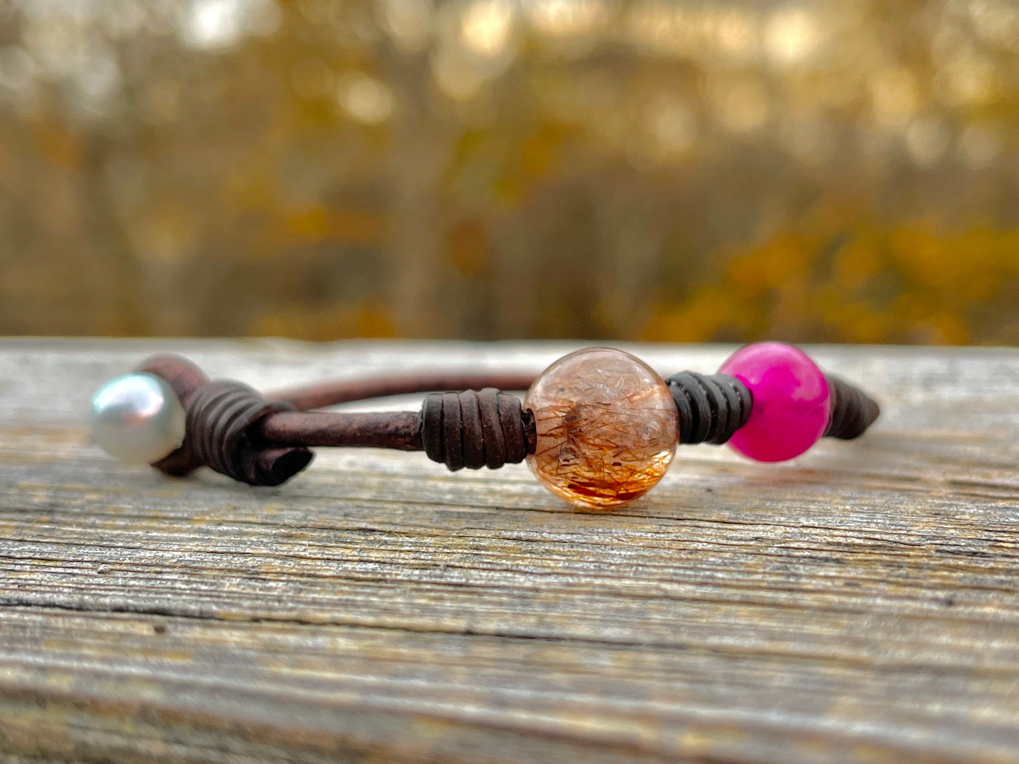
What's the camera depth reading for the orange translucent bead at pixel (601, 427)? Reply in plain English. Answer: 3.7 in from the camera.
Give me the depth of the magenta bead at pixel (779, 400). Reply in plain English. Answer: It's about 4.2 in away.
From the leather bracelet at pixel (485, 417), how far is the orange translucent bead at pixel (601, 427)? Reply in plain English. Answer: 0.3 in or so.
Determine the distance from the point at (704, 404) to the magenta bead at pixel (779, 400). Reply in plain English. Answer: I get 0.4 in.
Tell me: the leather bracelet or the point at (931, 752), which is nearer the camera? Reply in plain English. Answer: The point at (931, 752) is closer to the camera.
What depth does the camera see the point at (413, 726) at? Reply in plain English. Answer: That's 2.4 in.
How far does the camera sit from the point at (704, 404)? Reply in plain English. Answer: Approximately 3.9 in.
